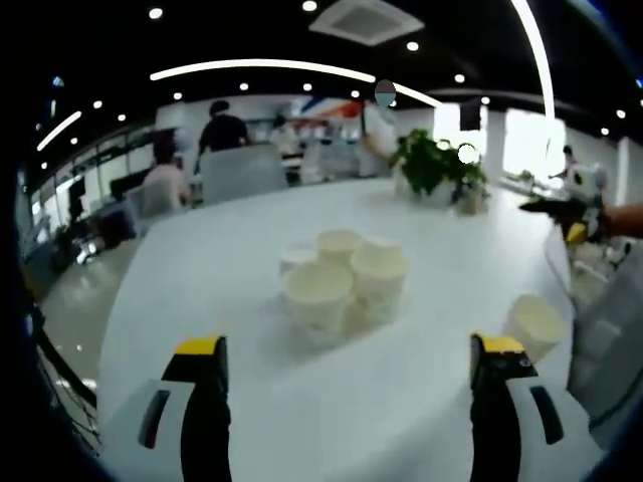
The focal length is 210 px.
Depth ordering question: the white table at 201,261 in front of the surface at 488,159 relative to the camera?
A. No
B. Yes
B. Yes
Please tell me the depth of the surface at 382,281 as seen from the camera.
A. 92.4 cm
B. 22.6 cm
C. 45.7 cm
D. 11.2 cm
B. 22.6 cm
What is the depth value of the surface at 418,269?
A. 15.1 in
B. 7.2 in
A. 15.1 in
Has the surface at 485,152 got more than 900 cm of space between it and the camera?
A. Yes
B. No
B. No
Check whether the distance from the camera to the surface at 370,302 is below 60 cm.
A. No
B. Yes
B. Yes
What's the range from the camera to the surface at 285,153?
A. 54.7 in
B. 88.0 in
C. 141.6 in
C. 141.6 in
